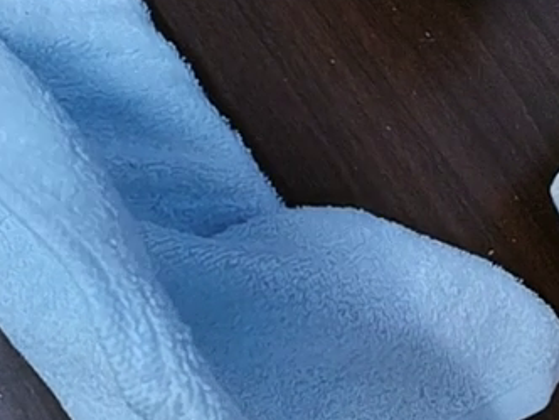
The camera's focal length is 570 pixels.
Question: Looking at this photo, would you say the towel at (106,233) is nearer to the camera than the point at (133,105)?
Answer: yes

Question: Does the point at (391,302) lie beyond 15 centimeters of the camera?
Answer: yes

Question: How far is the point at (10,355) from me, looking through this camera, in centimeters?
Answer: ~18.8 centimeters

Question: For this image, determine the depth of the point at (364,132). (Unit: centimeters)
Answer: ~22.7 centimeters

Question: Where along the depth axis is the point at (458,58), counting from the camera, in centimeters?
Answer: ~24.3 centimeters

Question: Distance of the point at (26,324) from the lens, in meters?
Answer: ~0.163 meters

